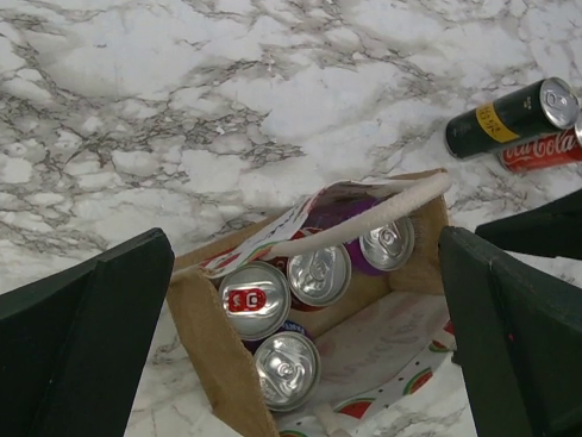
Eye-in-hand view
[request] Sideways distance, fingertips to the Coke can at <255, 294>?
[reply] Left: 39 mm
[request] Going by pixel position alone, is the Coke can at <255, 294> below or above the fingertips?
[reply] Below
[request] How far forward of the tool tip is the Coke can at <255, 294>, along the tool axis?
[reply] ~58 mm
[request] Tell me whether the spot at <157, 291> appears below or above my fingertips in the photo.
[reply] Below
